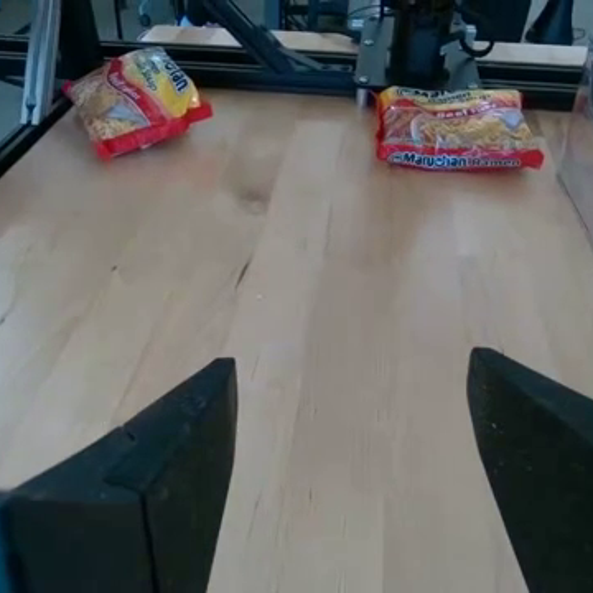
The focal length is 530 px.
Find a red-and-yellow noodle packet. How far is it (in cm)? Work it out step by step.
Position in the image: (139, 101)
Opposite edges: (87, 128), (185, 76)
Size in pixels = √((185 − 87)² + (128 − 76)²) = 111 px
Physical size ≈ 9.8 cm
Depth = focal length × physical size / size in pixels = 530 × 9.8 / 111 = 46.8 cm
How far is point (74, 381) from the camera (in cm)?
29.3
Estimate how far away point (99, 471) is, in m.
0.06
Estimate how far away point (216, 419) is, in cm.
8.4
